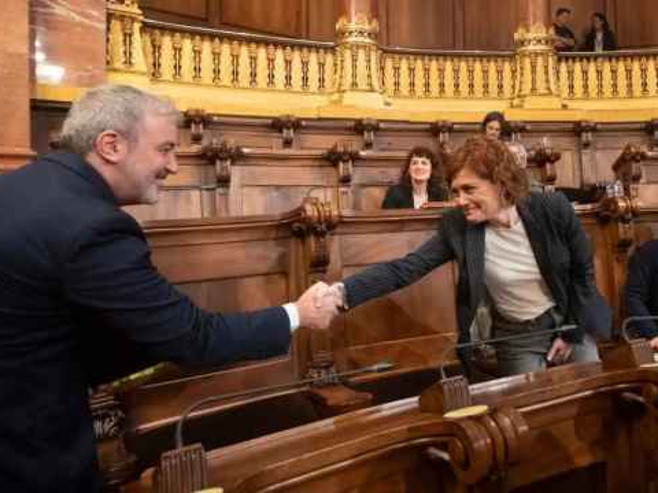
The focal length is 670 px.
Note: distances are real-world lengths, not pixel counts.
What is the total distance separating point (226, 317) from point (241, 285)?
3.06 feet

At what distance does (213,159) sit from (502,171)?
249 centimetres

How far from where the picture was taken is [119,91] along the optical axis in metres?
1.17

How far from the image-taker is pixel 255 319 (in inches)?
47.6

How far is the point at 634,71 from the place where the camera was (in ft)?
23.2

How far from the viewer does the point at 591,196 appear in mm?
4064

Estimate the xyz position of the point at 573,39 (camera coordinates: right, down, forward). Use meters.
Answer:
(2.80, -2.38, 7.51)

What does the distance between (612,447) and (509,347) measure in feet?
1.83

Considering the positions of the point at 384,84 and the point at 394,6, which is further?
the point at 394,6

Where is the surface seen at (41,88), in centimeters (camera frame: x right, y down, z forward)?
(-130, -72, 308)

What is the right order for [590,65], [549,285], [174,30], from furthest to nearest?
1. [590,65]
2. [174,30]
3. [549,285]

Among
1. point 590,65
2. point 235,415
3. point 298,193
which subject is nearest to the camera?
point 235,415

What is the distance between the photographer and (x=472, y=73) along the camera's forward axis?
22.9ft

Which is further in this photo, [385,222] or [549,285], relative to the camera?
[385,222]

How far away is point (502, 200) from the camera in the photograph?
68.9 inches

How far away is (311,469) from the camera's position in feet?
2.99

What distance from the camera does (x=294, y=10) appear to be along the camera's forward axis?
7.96 m

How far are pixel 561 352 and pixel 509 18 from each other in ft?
25.1

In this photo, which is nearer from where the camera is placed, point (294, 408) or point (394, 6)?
point (294, 408)

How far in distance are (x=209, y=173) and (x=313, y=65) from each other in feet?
9.34

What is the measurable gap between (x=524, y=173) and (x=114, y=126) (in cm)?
111

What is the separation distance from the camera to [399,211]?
8.09 ft

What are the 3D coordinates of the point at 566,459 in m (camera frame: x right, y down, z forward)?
(0.43, 0.39, 1.20)
